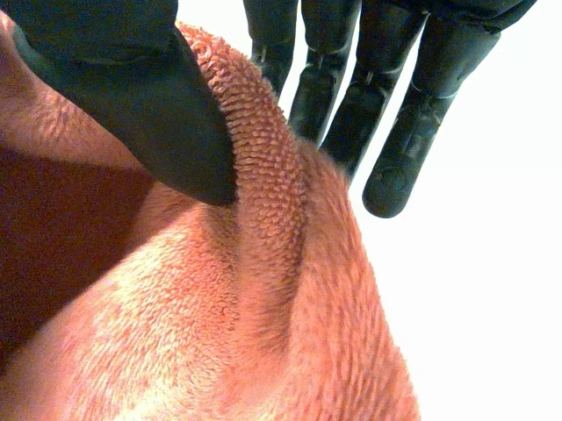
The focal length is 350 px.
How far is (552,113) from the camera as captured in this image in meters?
0.50
